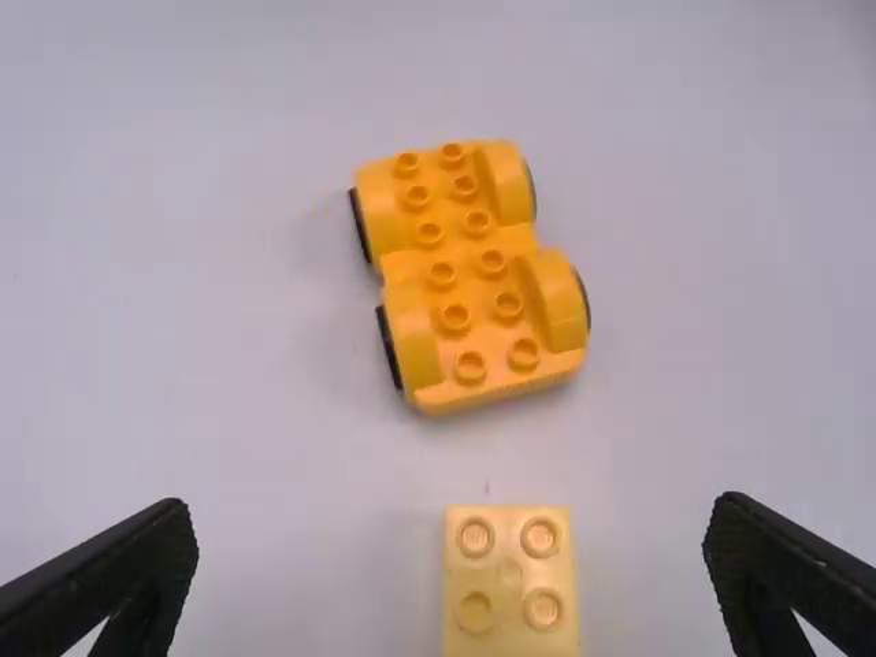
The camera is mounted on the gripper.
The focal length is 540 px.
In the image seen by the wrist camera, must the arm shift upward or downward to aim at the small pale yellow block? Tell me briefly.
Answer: Down, in the camera frame.
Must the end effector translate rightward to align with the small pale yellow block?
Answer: yes
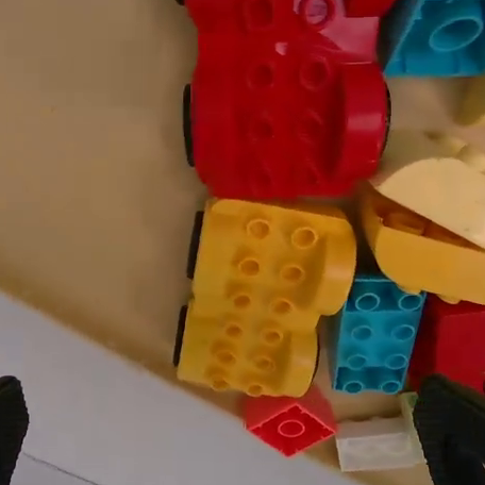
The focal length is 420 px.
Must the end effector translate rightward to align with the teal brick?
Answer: yes
